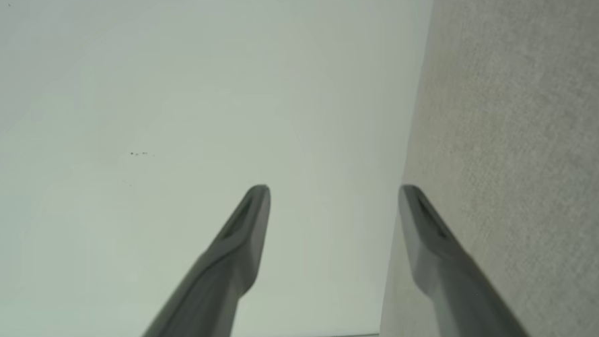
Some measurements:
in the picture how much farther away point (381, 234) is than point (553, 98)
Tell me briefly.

Looks like 67.4 centimeters.

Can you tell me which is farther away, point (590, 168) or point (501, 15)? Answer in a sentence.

Point (501, 15) is further away.

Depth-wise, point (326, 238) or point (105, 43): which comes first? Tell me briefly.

point (105, 43)

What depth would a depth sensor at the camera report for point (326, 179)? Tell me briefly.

Close to 73.7 centimeters.

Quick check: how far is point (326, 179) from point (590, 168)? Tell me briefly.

Roughly 60.8 centimeters.

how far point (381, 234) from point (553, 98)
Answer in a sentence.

I'd say 71.0 centimeters.

